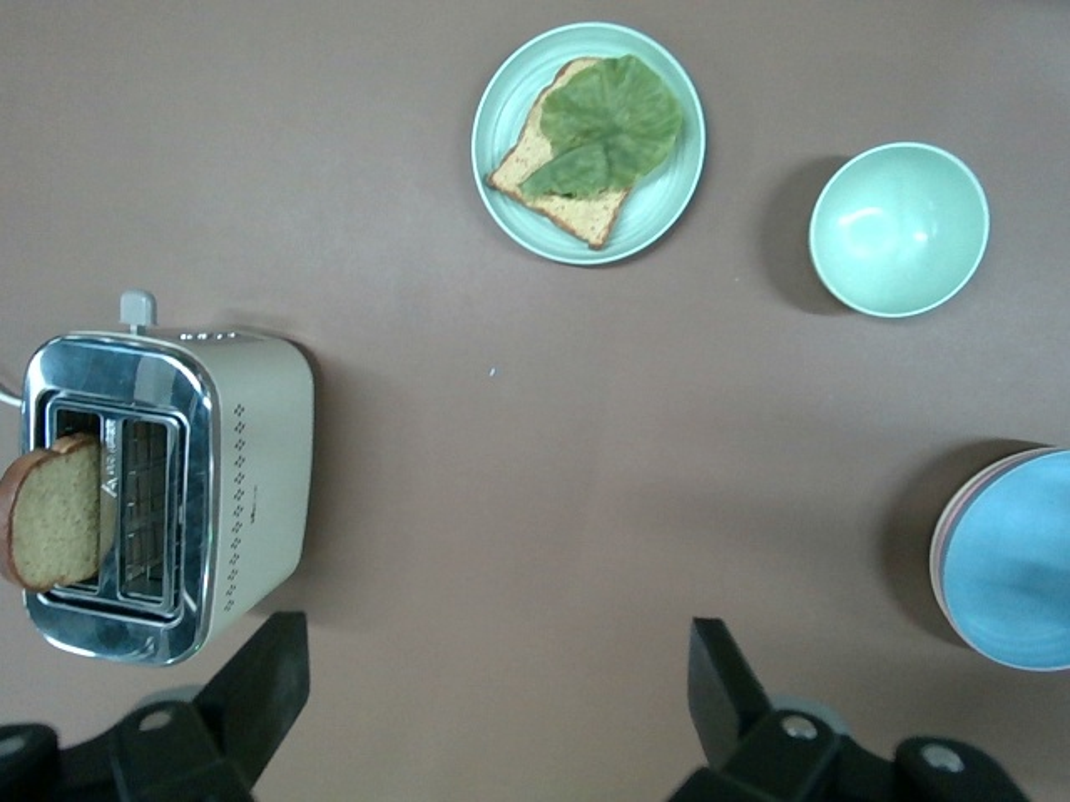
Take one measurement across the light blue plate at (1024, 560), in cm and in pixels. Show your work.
Actual size ≈ 17.6 cm
Opposite edges: (998, 461), (998, 662)
Apparent size = 662 − 461 = 201 px
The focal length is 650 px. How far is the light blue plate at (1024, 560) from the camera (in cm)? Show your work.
Depth = focal length × actual size ÷ apparent size = 650 × 17.6 ÷ 201 = 56.9 cm
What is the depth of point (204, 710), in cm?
11.4
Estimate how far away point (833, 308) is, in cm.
57.0
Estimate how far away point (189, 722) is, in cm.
10.5
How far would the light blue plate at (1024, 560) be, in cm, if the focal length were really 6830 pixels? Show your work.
Depth = focal length × actual size ÷ apparent size = 6830 × 17.6 ÷ 201 = 598.0 cm
